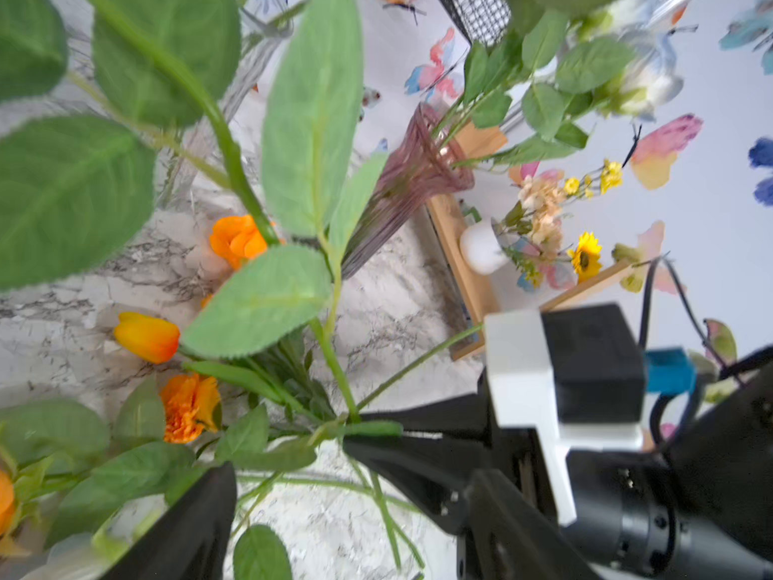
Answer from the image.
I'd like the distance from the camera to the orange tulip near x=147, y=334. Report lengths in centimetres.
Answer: ~24.5 centimetres
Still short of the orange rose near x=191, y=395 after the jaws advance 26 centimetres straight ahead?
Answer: No
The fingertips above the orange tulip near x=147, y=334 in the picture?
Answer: No
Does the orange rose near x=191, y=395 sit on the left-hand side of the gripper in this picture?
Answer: Yes
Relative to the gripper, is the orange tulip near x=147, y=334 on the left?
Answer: Yes
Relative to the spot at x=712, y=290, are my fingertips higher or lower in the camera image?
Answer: Lower
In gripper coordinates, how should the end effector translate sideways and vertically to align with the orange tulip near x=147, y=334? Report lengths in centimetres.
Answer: 14.8 centimetres to the left and 4.8 centimetres down
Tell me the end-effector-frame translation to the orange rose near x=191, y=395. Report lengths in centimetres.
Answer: 11.7 centimetres to the left, 8.5 centimetres down and 12.6 centimetres forward
